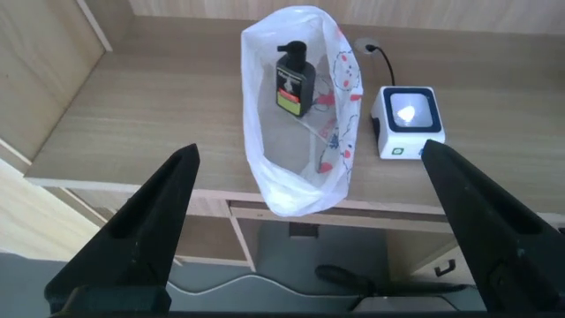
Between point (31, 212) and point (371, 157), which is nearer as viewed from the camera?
point (371, 157)

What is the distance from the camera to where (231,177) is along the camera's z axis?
450 millimetres

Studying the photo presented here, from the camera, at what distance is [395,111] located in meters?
0.45

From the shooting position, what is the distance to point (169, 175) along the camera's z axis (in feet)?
0.35

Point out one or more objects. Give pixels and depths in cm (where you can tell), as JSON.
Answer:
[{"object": "white shopping bag", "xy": [300, 168]}, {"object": "dark pump bottle", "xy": [294, 79], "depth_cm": 45.5}, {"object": "white barcode scanner", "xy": [406, 119], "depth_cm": 44.7}]

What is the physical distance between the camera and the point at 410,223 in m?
0.53

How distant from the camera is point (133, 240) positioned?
0.08 m

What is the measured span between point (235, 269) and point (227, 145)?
0.67 m

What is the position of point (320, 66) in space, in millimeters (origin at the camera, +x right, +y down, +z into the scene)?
(77, -184, 559)

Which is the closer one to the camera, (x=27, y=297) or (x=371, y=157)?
(x=371, y=157)

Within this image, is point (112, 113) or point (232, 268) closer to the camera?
point (112, 113)

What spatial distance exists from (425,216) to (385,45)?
0.38 m

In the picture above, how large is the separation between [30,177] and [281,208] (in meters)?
0.40

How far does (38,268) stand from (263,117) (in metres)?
1.17

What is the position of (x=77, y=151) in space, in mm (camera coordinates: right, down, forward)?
(-335, -18, 479)

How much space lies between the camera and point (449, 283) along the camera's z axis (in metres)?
0.90

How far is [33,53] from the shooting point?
46.3cm

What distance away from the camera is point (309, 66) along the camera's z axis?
1.484ft
